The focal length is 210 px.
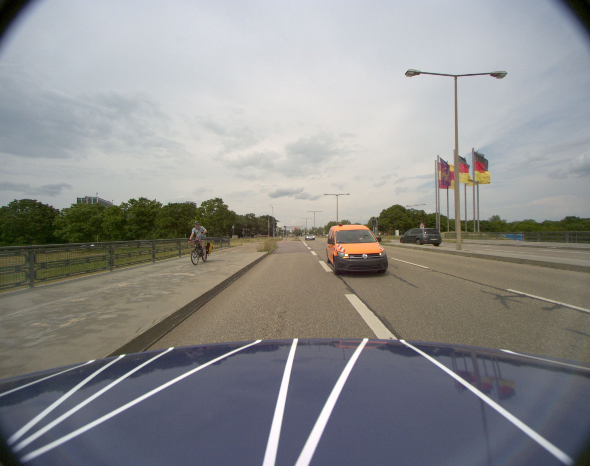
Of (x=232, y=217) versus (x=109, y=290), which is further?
(x=232, y=217)

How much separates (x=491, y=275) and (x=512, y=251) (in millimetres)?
14923

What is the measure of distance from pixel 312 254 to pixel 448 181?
162 feet

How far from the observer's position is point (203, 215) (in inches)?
1808

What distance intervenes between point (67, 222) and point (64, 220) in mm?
3344

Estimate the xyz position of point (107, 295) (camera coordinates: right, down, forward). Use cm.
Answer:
(-473, 150, 518)

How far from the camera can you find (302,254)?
17.7m

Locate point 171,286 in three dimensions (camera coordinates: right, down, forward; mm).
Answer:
(-3576, 1474, 5926)

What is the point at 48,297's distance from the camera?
16.3 ft

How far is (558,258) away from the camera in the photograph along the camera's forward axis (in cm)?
1168

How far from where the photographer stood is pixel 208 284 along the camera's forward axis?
6.25 metres

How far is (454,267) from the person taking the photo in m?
9.06

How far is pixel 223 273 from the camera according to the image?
772 cm

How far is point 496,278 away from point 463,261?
3.87 m

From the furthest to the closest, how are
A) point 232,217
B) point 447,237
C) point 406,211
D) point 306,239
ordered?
point 406,211 → point 232,217 → point 306,239 → point 447,237

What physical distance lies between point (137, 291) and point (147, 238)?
87.5 metres

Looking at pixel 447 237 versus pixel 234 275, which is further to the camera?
pixel 447 237

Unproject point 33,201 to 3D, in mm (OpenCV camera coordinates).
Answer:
(-65639, -8325, 51825)

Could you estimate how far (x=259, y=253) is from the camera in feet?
50.3

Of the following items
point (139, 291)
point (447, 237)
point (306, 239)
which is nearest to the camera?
point (139, 291)

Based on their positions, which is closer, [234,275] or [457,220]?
[234,275]

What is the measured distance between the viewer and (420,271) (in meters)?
8.71

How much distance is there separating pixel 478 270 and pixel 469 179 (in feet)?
188
